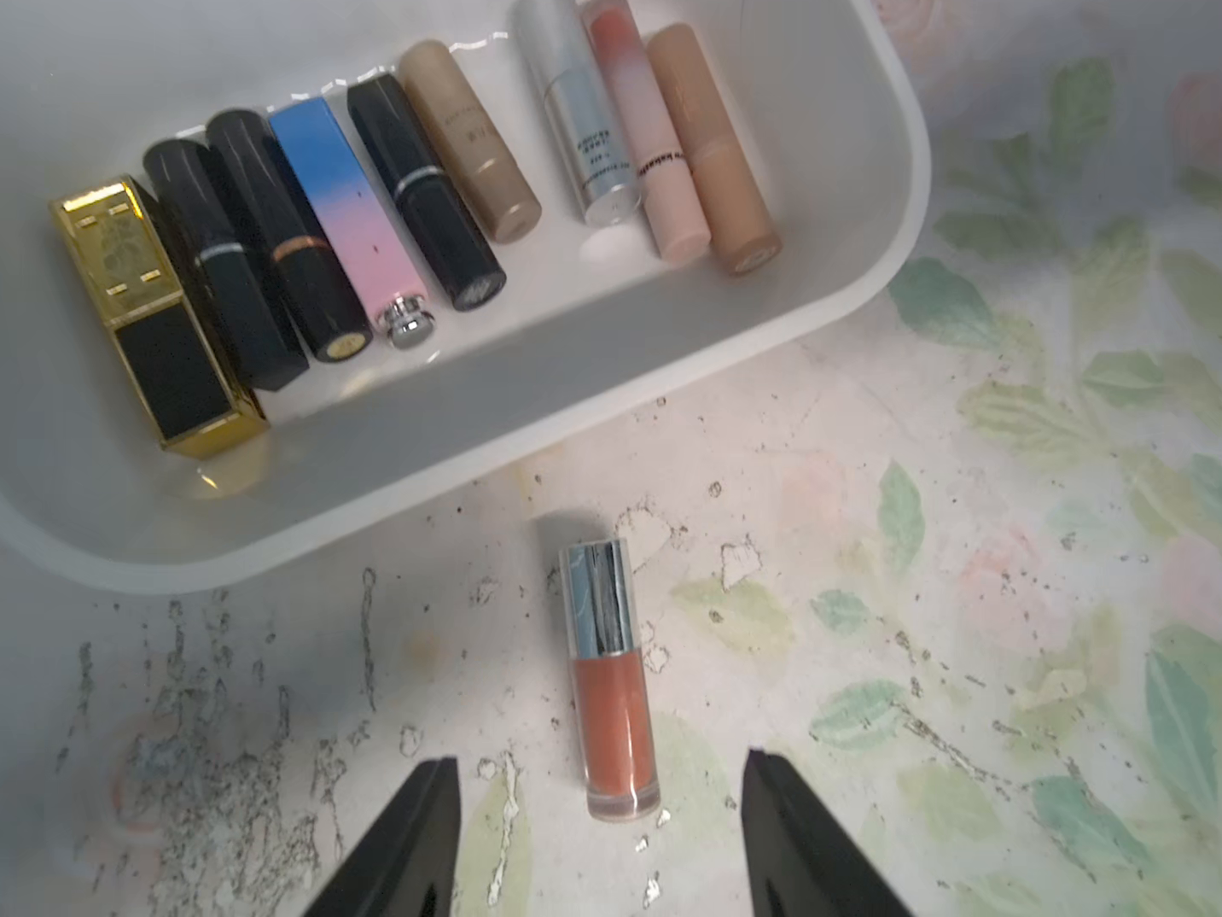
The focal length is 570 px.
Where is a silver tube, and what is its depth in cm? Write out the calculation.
Location: (579, 103)
Edge pixels: (546, 116), (608, 94)
Size in pixels = √((608 − 546)² + (116 − 94)²) = 66 px
True size ≈ 2.3 cm
Depth = focal length × true size / size in pixels = 570 × 2.3 / 66 = 19.9 cm
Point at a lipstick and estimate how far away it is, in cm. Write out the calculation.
Location: (612, 674)
Edge pixels: (573, 685), (644, 676)
Size in pixels = √((644 − 573)² + (685 − 676)²) = 72 px
True size ≈ 2.1 cm
Depth = focal length × true size / size in pixels = 570 × 2.1 / 72 = 16.6 cm
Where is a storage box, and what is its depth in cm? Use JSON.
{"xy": [916, 187], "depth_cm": 15.7}
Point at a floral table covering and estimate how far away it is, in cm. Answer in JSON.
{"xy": [1038, 602], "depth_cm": 21.1}
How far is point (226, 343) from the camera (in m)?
0.17
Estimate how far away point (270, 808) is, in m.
0.17
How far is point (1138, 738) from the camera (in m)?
0.21
